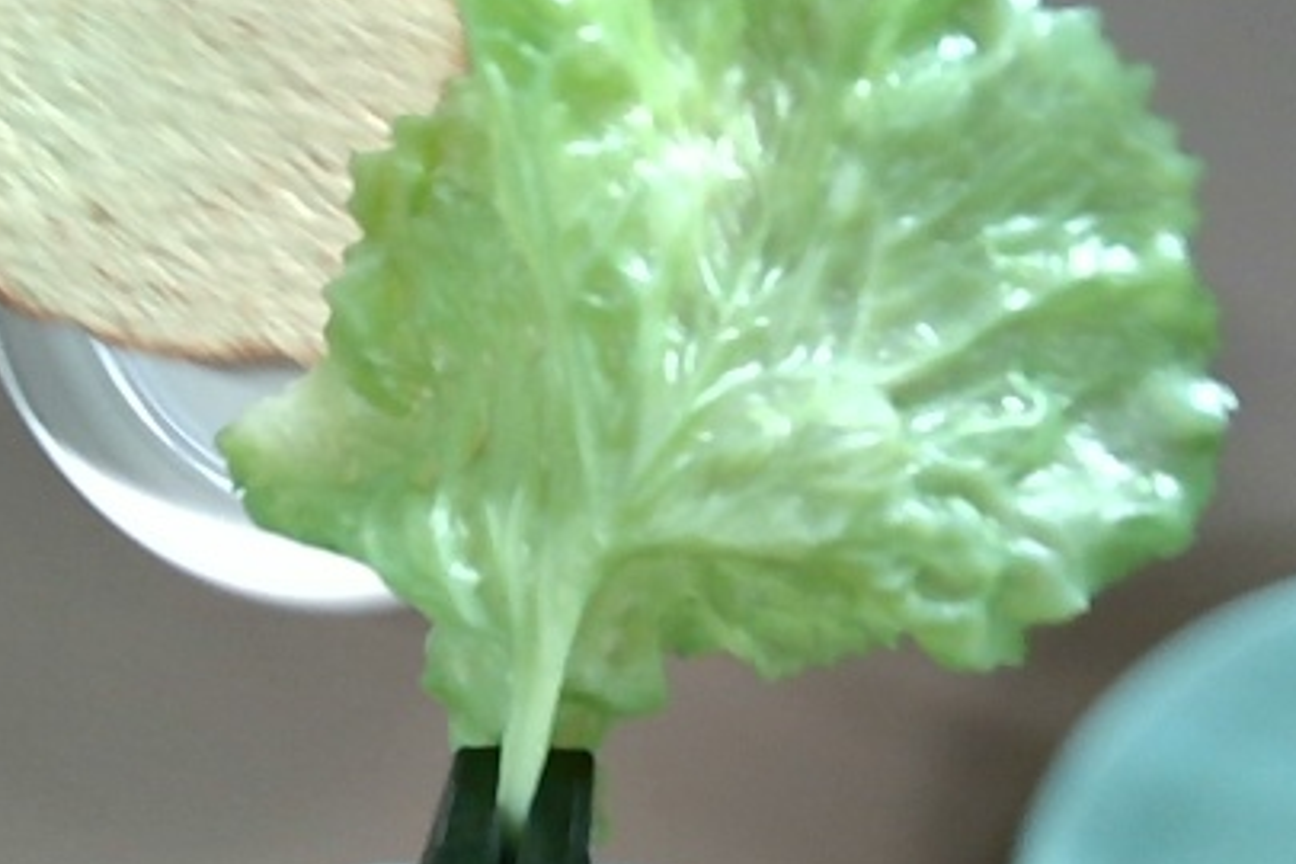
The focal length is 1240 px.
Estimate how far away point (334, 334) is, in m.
0.140
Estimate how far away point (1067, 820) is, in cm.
29.5
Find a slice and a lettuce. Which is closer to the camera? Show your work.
Slice: pixel (158, 97), depth ≈ 29.8 cm
Lettuce: pixel (776, 308), depth ≈ 13.1 cm
Comparison: 13.1 < 29.8
Answer: lettuce
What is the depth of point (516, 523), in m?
0.135
